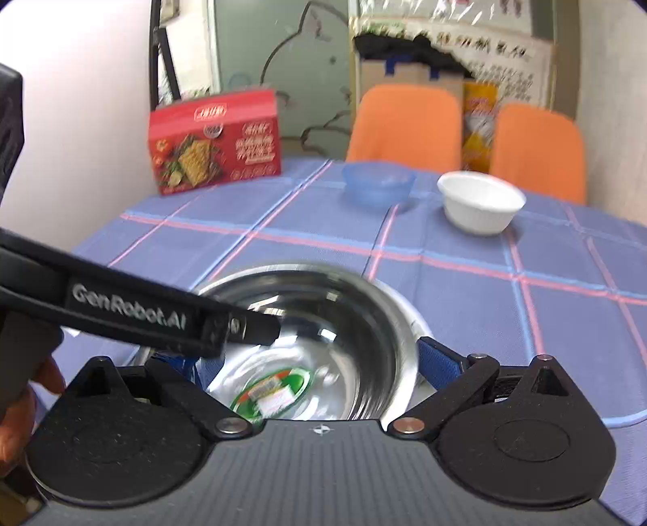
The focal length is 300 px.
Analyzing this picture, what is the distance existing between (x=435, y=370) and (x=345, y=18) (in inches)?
60.82

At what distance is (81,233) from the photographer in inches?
20.20

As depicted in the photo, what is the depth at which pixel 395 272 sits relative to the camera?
28.4 centimetres

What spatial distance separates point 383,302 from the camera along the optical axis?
15.5 cm

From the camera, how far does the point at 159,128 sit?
1.381ft

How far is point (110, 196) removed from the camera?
0.57 metres

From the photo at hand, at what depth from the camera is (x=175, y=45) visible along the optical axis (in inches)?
55.27

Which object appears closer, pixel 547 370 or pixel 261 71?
pixel 547 370

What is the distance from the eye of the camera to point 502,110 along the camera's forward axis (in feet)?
2.43

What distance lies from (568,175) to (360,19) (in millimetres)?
1091

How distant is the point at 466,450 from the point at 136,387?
0.293ft

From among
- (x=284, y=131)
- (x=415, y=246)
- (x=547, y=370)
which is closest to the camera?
(x=547, y=370)

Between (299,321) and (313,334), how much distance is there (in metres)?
0.01

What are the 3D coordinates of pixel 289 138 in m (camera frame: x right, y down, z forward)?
(-0.184, -0.691, 1.569)

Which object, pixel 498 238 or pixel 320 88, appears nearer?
pixel 498 238

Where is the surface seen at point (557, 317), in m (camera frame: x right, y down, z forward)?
(0.218, 0.050, 0.216)

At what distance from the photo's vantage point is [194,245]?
33.9 cm

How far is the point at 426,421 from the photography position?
5.7cm

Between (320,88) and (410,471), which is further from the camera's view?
(320,88)

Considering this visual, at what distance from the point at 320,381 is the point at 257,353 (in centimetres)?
4.6

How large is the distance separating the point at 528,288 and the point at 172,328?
0.30m

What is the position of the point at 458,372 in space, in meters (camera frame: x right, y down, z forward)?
(0.046, 0.037, 0.091)

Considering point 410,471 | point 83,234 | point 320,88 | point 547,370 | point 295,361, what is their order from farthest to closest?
point 320,88 → point 83,234 → point 295,361 → point 547,370 → point 410,471
